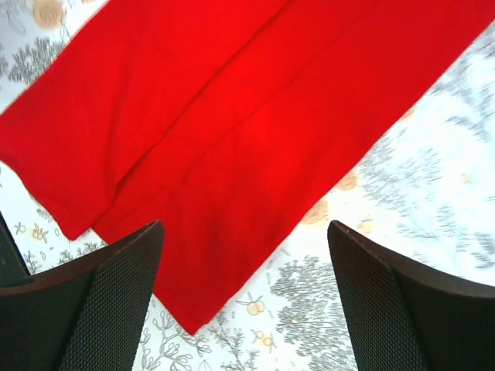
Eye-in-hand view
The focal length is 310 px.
1. If air were blown at the floral table cloth at pixel [418, 195] from the outside inward toward the photo's middle, which way would the floral table cloth at pixel [418, 195] be pushed, left or right?
Left
2. As a diptych made by cutting this image in two, which panel omits the part of the floral table cloth at pixel [418, 195], right or left?
Left
